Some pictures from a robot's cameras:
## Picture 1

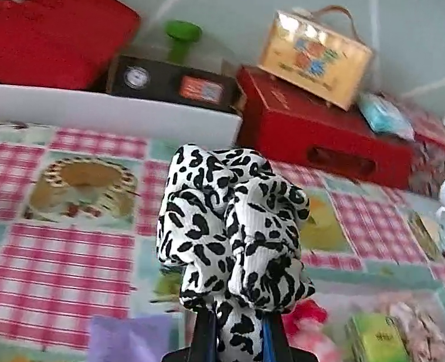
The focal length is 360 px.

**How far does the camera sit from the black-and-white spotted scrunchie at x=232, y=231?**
In this image, the depth of the black-and-white spotted scrunchie at x=232, y=231 is roughly 11.3 centimetres.

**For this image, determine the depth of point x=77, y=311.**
Measured from the camera, point x=77, y=311 is 24.6 centimetres away.

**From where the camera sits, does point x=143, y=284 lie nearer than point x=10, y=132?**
yes

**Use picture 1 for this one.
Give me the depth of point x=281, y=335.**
Measured from the camera, point x=281, y=335 is 9.7 centimetres away.

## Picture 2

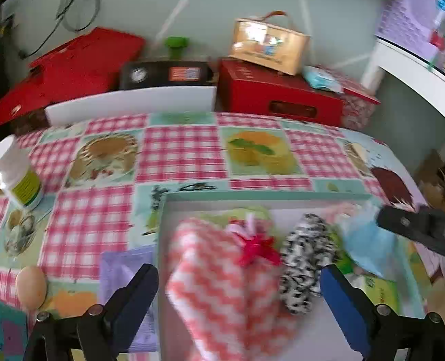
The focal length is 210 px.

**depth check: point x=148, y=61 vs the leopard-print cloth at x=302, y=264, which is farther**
Between point x=148, y=61 and the leopard-print cloth at x=302, y=264, the greater distance from the camera belongs to point x=148, y=61.

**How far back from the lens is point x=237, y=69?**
Point x=237, y=69 sits 50.3 centimetres from the camera.

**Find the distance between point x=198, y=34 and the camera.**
The z-distance from the camera to point x=198, y=34 is 55.4 centimetres.

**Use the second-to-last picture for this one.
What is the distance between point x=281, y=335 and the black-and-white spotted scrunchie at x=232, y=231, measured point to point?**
The actual distance between point x=281, y=335 and the black-and-white spotted scrunchie at x=232, y=231 is close to 3.6 centimetres.

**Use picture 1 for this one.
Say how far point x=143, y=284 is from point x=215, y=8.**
The segment joining point x=143, y=284 and point x=215, y=8 has a length of 62.4 centimetres.

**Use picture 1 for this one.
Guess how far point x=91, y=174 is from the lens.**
Seen from the camera, point x=91, y=174 lies at a depth of 38.3 centimetres.

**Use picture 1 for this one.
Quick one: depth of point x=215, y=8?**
The estimated depth of point x=215, y=8 from the camera is 70.9 centimetres.

